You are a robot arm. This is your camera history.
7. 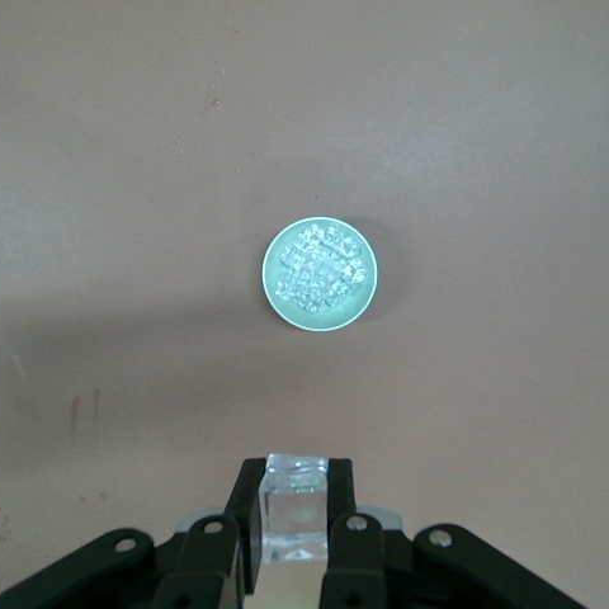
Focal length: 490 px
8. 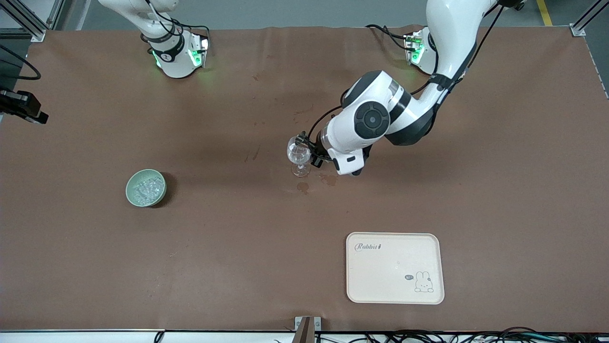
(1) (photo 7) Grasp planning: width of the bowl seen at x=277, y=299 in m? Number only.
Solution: 0.136
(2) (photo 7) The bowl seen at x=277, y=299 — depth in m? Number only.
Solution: 0.593
